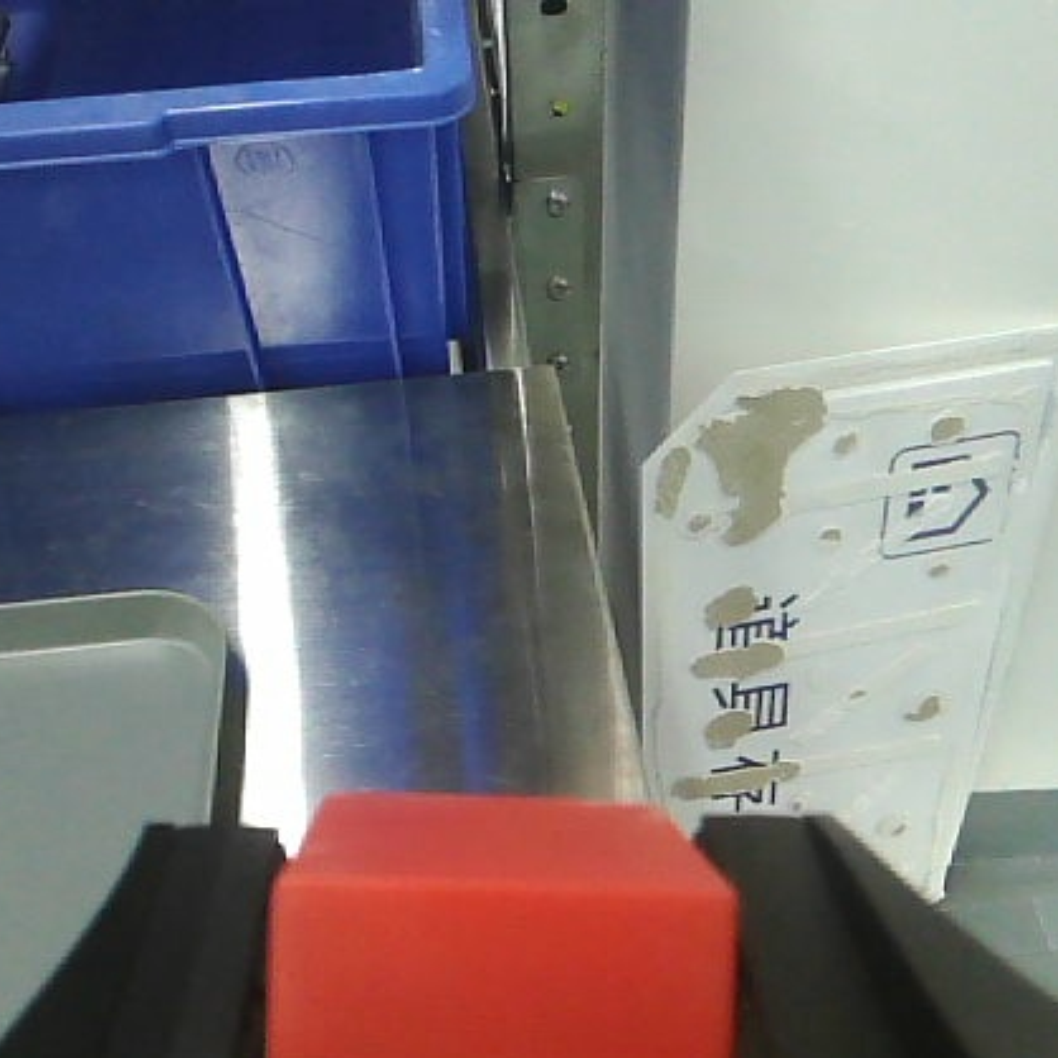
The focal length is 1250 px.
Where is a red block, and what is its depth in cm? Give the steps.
Pixel: (499, 1039)
Edges: (269, 1003), (737, 1003)
Span in pixels = 737 - 269 = 468 px
Actual span ≈ 3.2 cm
Depth = focal length * actual span / span in pixels = 1250 * 3.2 / 468 = 8.5 cm
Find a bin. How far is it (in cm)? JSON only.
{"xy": [84, 229], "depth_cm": 50.6}
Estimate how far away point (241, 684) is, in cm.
42.5
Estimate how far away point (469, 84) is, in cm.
48.0
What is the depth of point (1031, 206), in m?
0.786
